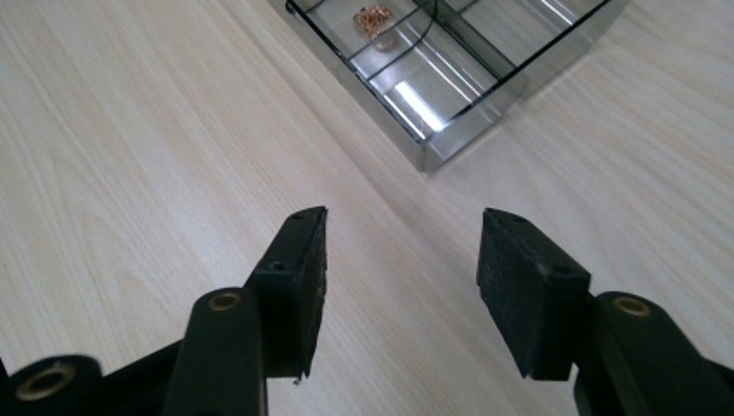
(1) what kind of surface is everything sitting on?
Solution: It's a pale surface with a wood-grain look.
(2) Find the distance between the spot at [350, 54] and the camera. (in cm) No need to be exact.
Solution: roughly 21 cm
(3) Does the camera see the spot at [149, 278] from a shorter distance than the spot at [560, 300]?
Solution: no
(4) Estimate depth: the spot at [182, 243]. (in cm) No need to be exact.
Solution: roughly 19 cm
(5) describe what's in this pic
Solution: A black two-jaw gripper is open over a light wood-grain surface, with a clear, smoky divided tray at the top holding a small coppery item.
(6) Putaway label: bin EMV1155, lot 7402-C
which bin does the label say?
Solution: EMV1155
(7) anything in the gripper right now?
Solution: No, the jaws are open with nothing between them.
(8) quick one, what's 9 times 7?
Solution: 63
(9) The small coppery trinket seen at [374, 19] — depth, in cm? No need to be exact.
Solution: roughly 21 cm
